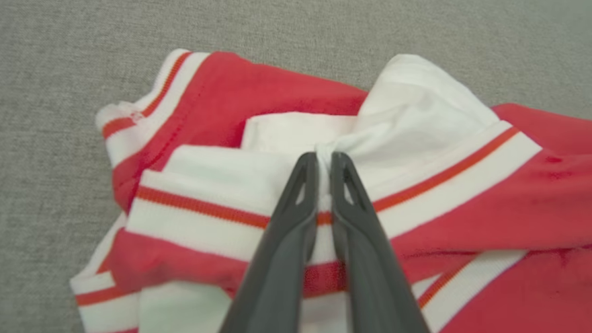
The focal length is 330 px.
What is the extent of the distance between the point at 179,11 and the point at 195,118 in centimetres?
8.7

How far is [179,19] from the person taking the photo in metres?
0.165

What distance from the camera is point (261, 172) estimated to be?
98 mm

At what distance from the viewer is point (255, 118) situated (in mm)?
116

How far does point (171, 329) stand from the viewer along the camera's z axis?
0.092 meters

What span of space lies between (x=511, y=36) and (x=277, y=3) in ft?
0.577

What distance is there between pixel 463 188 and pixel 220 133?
88 millimetres

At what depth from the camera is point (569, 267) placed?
127 millimetres

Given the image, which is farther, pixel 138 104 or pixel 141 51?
pixel 141 51

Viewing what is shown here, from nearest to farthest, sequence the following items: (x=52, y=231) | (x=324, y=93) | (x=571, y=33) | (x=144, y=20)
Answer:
1. (x=52, y=231)
2. (x=324, y=93)
3. (x=144, y=20)
4. (x=571, y=33)

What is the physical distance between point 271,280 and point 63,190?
0.304 ft

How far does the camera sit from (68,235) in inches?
4.37

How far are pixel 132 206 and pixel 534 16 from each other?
332 millimetres

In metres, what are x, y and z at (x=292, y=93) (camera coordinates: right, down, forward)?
(-0.001, -0.030, 0.131)

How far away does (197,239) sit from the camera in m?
0.093

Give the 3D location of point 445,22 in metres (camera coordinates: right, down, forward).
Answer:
(0.105, -0.101, 0.217)

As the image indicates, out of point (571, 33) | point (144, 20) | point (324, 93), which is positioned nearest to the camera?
point (324, 93)

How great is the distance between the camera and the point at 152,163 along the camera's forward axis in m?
0.103

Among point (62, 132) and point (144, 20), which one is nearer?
point (62, 132)

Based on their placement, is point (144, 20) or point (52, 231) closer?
point (52, 231)

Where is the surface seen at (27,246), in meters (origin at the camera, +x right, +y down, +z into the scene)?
(-0.085, 0.025, 0.107)

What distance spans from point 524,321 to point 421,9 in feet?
0.644

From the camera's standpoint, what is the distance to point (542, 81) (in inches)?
8.05
